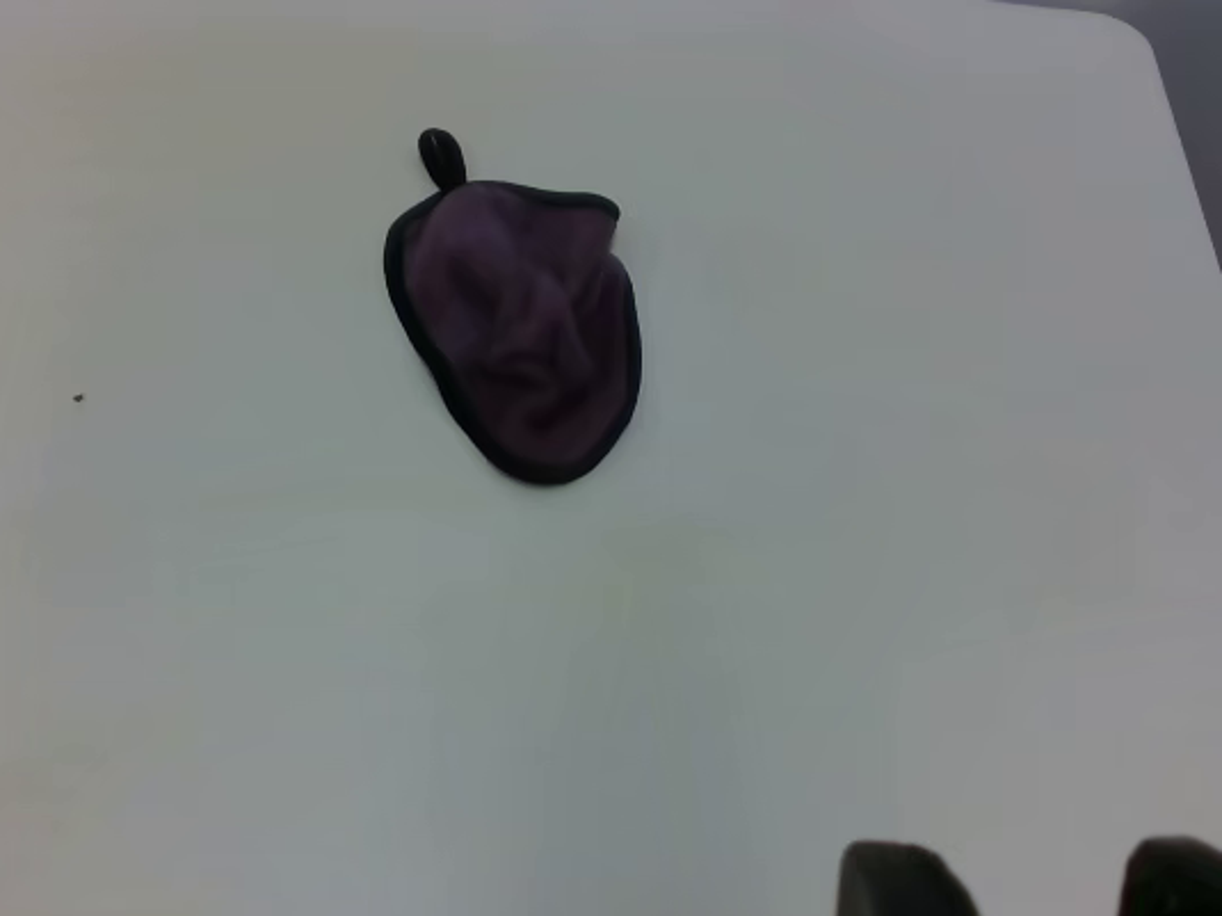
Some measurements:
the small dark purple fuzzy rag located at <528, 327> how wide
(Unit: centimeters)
12 centimeters
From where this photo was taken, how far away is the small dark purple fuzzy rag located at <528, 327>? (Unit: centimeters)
58 centimeters
